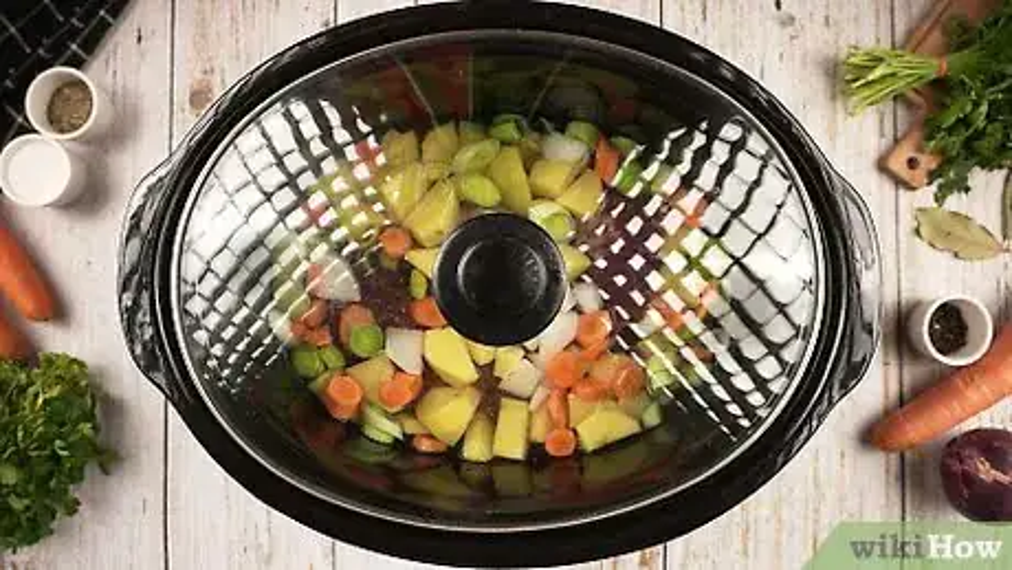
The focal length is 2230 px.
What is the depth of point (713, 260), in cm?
104.8
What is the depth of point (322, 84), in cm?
104.4
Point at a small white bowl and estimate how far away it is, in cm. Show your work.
Position in the image: (973, 331)
Edges: (907, 326), (993, 333)
Apparent size = √((993 − 907)² + (333 − 326)²) = 86 px
Actual size ≈ 5.0 cm
Distance from the camera = focal length × actual size / apparent size = 2230 × 5.0 / 86 = 129.7 cm
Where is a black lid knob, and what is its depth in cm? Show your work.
Position in the image: (500, 280)
Edges: (465, 223), (533, 335)
Apparent size = √((533 − 465)² + (335 − 223)²) = 131 px
Actual size ≈ 5.8 cm
Distance from the camera = focal length × actual size / apparent size = 2230 × 5.8 / 131 = 98.7 cm
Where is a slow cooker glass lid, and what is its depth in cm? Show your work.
Position in the image: (630, 243)
Edges: (185, 207), (819, 243)
Apparent size = √((819 − 185)² + (243 − 207)²) = 635 px
Actual size ≈ 29.8 cm
Distance from the camera = focal length × actual size / apparent size = 2230 × 29.8 / 635 = 104.7 cm
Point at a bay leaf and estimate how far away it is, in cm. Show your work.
Position in the image: (955, 234)
Edges: (916, 214), (999, 254)
Apparent size = √((999 − 916)² + (254 − 214)²) = 92 px
Actual size ≈ 5.4 cm
Distance from the camera = focal length × actual size / apparent size = 2230 × 5.4 / 92 = 130.9 cm
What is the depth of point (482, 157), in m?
1.041
